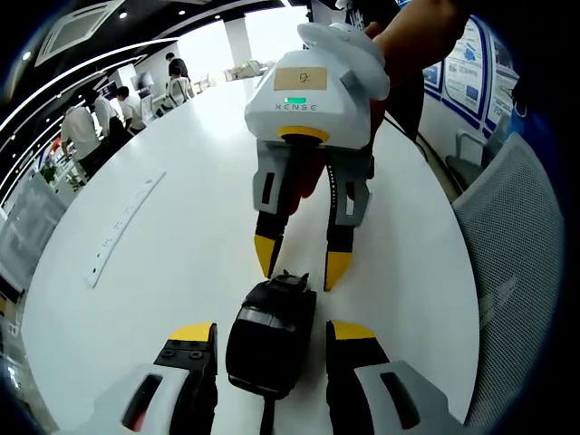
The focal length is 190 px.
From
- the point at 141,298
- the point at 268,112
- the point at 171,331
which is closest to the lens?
the point at 268,112

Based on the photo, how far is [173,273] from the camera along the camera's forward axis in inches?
8.35

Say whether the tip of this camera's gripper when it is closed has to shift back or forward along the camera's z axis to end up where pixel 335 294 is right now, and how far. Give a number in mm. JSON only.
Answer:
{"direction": "forward", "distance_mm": 62}

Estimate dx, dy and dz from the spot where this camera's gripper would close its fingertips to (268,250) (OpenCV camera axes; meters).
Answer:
(-0.013, -0.039, 0.061)

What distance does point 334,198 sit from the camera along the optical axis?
0.15 m

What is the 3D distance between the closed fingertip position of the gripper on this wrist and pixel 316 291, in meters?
0.07

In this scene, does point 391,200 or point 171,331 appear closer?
point 171,331

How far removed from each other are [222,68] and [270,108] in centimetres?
560.0

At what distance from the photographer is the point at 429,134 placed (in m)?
1.50

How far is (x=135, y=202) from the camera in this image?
1.057 feet

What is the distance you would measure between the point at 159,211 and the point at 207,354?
29.4cm

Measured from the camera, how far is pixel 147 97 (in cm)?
228.5

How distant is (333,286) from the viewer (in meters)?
0.17

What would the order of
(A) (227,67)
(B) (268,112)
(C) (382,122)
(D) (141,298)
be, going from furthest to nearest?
(A) (227,67) → (C) (382,122) → (D) (141,298) → (B) (268,112)

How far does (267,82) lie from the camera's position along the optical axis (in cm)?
7.4

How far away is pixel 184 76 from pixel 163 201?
3729 mm

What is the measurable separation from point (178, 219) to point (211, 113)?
1.872ft

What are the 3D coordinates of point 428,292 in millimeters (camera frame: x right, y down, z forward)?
(165, 69, 158)

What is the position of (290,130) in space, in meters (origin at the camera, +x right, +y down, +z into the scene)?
(0.006, -0.047, 0.085)

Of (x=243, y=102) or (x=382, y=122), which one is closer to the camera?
(x=382, y=122)

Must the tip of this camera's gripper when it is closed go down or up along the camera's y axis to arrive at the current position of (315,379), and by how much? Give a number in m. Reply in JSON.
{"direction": "down", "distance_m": 0.072}

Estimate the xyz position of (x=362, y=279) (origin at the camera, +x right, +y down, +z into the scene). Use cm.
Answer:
(8.6, 5.2, 18.3)

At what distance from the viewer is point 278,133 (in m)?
0.09

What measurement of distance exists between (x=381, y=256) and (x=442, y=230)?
0.396ft

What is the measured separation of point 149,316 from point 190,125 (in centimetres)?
64.1

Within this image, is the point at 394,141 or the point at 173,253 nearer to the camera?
the point at 173,253

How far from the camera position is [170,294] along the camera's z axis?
7.67 inches
